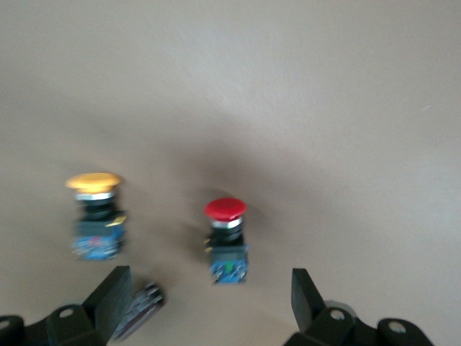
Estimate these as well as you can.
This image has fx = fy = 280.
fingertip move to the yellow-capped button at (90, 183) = Left 11.5 centimetres, then up 4.1 centimetres, then forward 9.0 centimetres
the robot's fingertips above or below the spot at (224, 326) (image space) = Above
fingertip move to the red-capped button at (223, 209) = Right 0.4 centimetres, then up 1.6 centimetres, then forward 9.7 centimetres
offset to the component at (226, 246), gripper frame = Right 0.6 centimetres, then down 2.1 centimetres, then forward 9.8 centimetres
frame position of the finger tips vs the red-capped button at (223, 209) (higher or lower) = Lower
